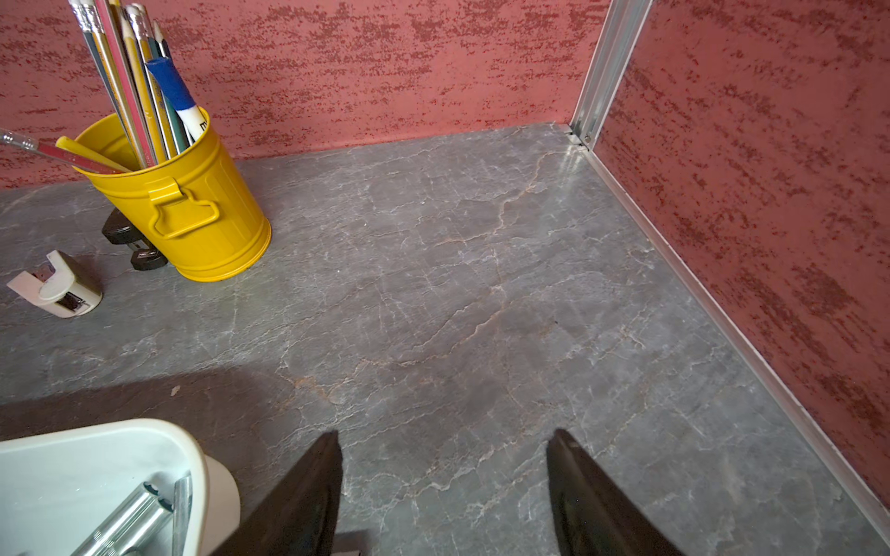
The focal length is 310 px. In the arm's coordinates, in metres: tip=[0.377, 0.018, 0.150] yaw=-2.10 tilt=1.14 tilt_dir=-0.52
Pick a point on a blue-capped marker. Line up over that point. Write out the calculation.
Blue-capped marker: at (162, 68)
Going straight down, the gripper lands at: (444, 499)
Offset right in the image ≈ -0.203 m
Offset up in the image ≈ 0.229 m
Image right, in the arm's axes = (cos(yaw), sin(yaw)) = (cos(-2.10), sin(-2.10)) = (-0.505, -0.863)
Image up, in the arm's axes = (-sin(yaw), cos(yaw)) = (0.863, -0.505)
Move = offset right × image right + offset up × image up = -0.203 × (-0.505, -0.863) + 0.229 × (0.863, -0.505) = (0.300, 0.060) m
New position = tip + move = (0.377, 0.018) + (0.300, 0.060) = (0.677, 0.078) m
Length of the move = √(0.300² + 0.060²) = 0.306 m
Lined up before the move (within 0.02 m)? 0.306 ≥ 0.02, so no
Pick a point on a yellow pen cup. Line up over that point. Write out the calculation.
Yellow pen cup: at (187, 201)
Going straight down, the gripper lands at: (444, 499)
Offset right in the image ≈ -0.193 m
Offset up in the image ≈ 0.165 m
Image right, in the arm's axes = (cos(yaw), sin(yaw)) = (cos(-2.10), sin(-2.10)) = (-0.505, -0.863)
Image up, in the arm's axes = (-sin(yaw), cos(yaw)) = (0.863, -0.505)
Move = offset right × image right + offset up × image up = -0.193 × (-0.505, -0.863) + 0.165 × (0.863, -0.505) = (0.240, 0.083) m
New position = tip + move = (0.377, 0.018) + (0.240, 0.083) = (0.617, 0.101) m
Length of the move = √(0.240² + 0.083²) = 0.254 m
Lined up before the move (within 0.02 m)? 0.254 ≥ 0.02, so no
